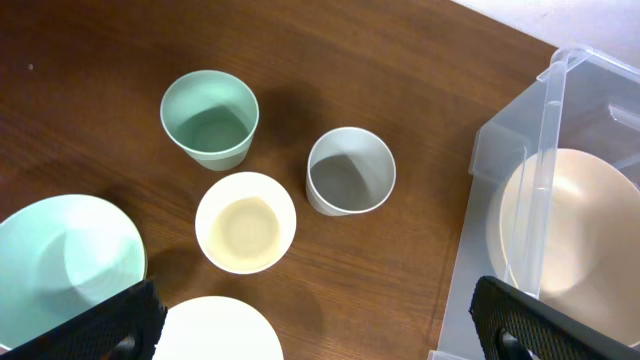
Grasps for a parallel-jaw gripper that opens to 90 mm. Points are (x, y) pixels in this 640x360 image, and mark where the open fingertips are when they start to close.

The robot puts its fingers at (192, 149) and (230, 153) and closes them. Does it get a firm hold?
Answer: No

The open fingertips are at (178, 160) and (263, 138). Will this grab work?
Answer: Yes

